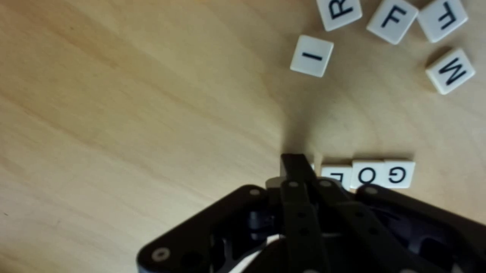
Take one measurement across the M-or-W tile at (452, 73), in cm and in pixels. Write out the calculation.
Physical size ~ 1.9 cm
Edge pixels: (441, 57), (460, 85)
Size in pixels = sqrt((460 - 441)**2 + (85 - 57)**2) = 34 px
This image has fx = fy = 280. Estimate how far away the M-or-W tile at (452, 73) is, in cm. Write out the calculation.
Distance = focal length * physical size / size in pixels = 280 * 1.9 / 34 = 15.6 cm
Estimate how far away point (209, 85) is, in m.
0.160
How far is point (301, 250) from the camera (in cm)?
7.9
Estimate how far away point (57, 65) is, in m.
0.158
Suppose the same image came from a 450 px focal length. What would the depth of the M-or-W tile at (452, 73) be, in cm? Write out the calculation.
Distance = focal length * physical size / size in pixels = 450 * 1.9 / 34 = 25.1 cm
